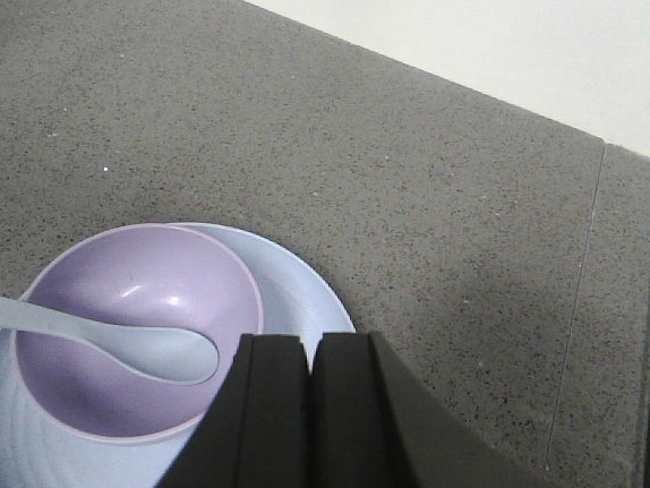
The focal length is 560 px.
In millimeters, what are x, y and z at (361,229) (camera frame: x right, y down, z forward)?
(30, -12, 451)

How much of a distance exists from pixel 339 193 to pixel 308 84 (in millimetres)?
144

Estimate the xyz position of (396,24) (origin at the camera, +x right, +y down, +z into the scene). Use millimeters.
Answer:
(73, -224, 567)

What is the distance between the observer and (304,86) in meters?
0.549

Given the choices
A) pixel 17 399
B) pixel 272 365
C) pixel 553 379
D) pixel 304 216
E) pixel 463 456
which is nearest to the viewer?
pixel 463 456

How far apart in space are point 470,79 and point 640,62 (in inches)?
5.91

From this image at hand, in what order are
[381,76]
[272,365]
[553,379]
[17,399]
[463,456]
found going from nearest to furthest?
[463,456] → [272,365] → [17,399] → [553,379] → [381,76]

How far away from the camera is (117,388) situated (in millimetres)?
335

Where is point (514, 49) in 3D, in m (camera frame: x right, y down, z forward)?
(0.181, -0.186, 0.536)

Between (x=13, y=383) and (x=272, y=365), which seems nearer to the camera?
(x=272, y=365)

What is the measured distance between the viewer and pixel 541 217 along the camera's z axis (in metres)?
0.491

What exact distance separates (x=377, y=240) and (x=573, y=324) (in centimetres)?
15.8

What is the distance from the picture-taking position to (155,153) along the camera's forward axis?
1.532 ft

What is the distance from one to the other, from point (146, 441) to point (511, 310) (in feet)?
0.909

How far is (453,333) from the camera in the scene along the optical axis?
1.338 feet

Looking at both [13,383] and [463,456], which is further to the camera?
[13,383]

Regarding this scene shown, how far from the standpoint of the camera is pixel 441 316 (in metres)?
0.414

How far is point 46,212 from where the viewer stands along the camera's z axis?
16.35 inches

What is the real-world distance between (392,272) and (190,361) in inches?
6.51

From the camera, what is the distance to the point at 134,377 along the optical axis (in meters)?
0.344

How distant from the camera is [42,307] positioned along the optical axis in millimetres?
304

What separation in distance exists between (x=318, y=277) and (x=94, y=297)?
0.144 m

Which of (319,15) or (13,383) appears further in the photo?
(319,15)
